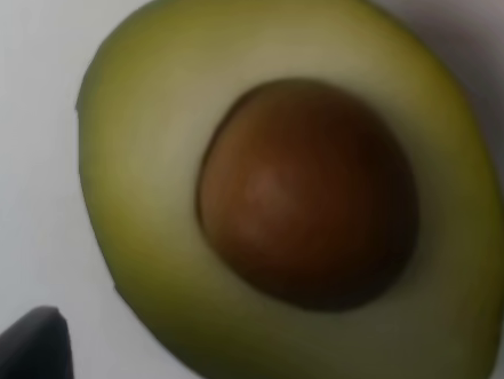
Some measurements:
Which way should the camera turn, right or left, for the halved avocado at [407, 353] to still be visible after whatever is at the centre of the current view has left the frame? Answer: right
Sorting detections by x descending, would the halved avocado at [407, 353] come after or before an object sitting exactly at the image centre? Answer: before
